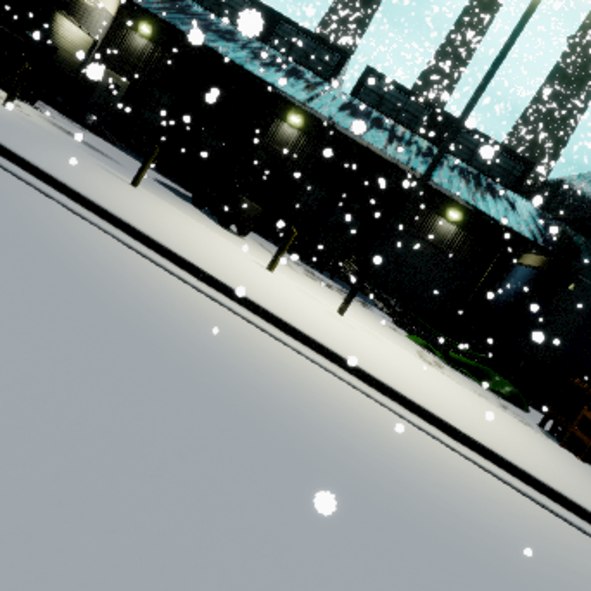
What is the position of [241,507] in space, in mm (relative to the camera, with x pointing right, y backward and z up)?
(-388, -4024, -1450)

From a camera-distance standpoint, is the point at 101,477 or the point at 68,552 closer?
the point at 68,552

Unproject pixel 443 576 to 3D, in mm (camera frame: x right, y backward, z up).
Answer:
(1213, -4903, -2288)

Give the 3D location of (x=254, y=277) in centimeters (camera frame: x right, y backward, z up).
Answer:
(-86, -1156, 44)

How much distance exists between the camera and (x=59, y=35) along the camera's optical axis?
2464 cm

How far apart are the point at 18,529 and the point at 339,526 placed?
264cm

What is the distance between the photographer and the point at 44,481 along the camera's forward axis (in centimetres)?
308

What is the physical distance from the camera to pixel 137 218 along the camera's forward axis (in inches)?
392

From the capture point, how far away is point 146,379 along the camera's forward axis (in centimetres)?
491

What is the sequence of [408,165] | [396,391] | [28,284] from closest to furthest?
[28,284], [396,391], [408,165]

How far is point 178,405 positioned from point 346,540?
1.71 m

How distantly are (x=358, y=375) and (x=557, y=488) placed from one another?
3.66m

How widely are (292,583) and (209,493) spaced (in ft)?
2.55

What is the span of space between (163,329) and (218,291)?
3.01 metres

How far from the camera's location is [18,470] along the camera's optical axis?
303 centimetres

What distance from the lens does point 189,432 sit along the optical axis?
452 centimetres

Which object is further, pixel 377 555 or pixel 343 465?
pixel 343 465

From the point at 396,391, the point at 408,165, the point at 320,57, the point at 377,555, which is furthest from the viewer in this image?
the point at 320,57

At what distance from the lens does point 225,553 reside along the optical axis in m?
3.47

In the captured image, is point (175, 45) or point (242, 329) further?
point (175, 45)

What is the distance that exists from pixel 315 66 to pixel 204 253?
77.1 ft

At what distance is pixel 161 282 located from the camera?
8.09 m

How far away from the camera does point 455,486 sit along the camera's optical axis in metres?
7.40
